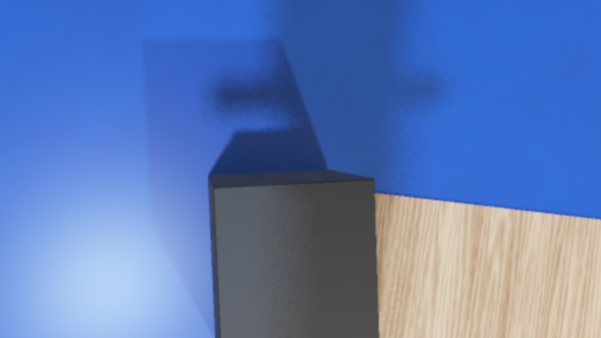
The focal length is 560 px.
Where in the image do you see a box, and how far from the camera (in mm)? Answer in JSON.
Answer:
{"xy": [293, 273], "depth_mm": 264}

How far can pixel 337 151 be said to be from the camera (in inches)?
14.26

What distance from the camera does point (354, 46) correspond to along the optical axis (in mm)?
361

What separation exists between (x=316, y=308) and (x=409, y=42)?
192mm

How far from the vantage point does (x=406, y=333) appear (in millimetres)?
375

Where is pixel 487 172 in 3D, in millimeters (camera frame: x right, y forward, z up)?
(128, 383, -2)

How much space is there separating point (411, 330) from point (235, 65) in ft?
0.685

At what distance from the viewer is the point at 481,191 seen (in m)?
0.382

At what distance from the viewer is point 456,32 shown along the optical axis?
1.226 feet

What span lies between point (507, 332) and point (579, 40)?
210 mm

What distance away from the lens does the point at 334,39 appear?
0.358 m

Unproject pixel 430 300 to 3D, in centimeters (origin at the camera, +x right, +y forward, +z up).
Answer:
(8.7, 37.7, -8.9)

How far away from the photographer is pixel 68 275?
1.098ft

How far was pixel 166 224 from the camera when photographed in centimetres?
34.4

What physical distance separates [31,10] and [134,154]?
10.1 centimetres

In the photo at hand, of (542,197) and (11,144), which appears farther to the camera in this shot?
(542,197)

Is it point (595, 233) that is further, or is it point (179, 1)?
point (595, 233)
